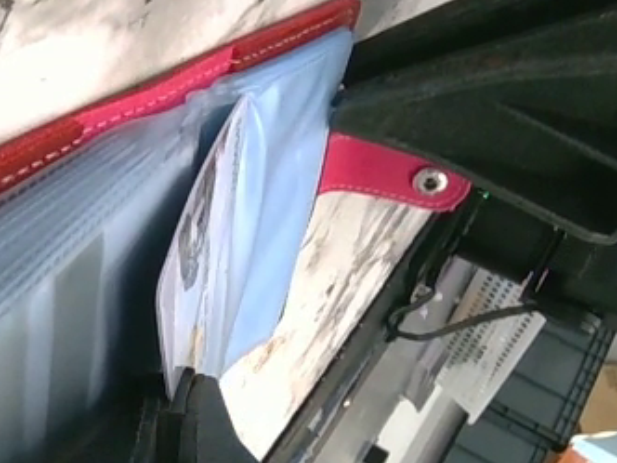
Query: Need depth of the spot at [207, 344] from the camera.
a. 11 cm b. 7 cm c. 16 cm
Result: c
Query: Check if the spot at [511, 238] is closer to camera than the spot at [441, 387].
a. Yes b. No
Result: a
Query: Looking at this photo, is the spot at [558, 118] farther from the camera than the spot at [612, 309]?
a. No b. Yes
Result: a
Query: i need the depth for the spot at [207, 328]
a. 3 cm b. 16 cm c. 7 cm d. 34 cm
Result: b
